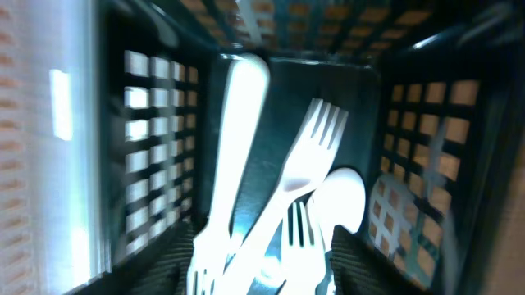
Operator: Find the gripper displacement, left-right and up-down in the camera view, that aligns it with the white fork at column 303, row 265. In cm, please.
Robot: Right: 2.5 cm and down: 5.5 cm.
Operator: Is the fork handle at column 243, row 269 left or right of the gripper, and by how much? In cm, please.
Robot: Left: 1.1 cm.
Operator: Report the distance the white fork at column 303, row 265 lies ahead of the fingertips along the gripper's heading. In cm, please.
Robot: About 3.9 cm.
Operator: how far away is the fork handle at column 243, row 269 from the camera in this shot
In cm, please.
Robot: About 16.8 cm.
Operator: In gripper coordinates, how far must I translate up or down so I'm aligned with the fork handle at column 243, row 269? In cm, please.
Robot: Down: 6.9 cm.
